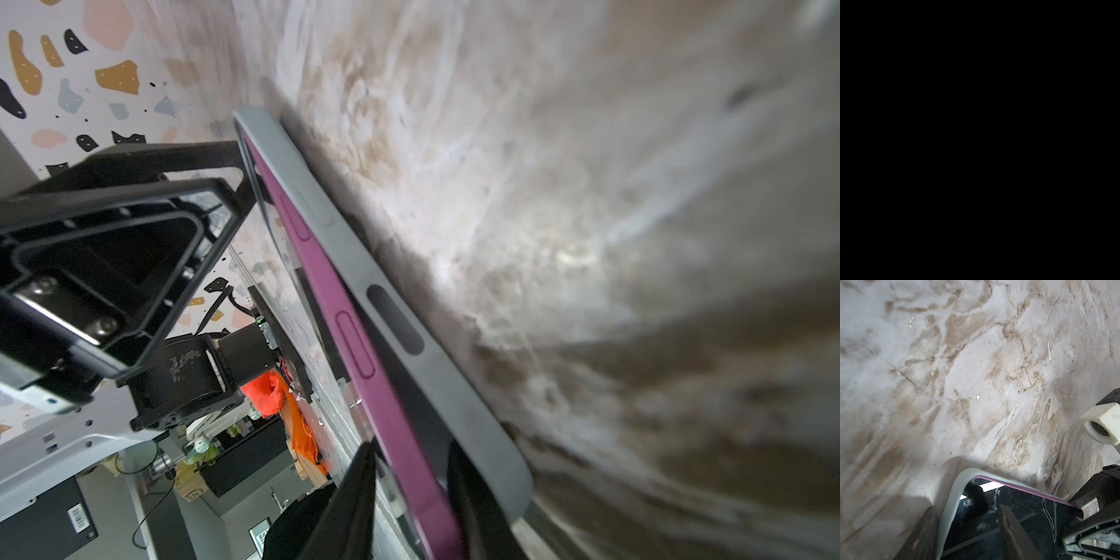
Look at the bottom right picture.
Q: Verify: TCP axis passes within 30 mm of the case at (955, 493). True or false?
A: True.
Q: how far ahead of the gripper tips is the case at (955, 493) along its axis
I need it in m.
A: 0.009 m.
